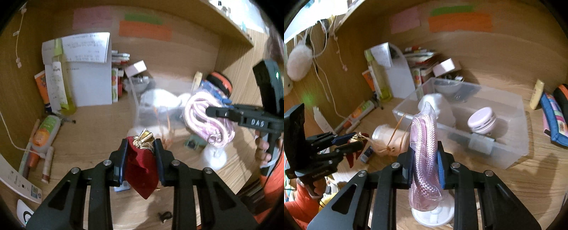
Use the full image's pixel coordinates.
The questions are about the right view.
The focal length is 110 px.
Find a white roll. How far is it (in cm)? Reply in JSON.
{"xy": [436, 104], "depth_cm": 19.5}
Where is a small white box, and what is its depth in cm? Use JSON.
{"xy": [445, 66], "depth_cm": 29.6}
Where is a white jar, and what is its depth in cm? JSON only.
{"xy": [388, 136], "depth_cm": 19.2}
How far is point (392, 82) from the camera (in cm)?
37.9
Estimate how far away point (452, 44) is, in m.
0.295
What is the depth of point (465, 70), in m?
0.336
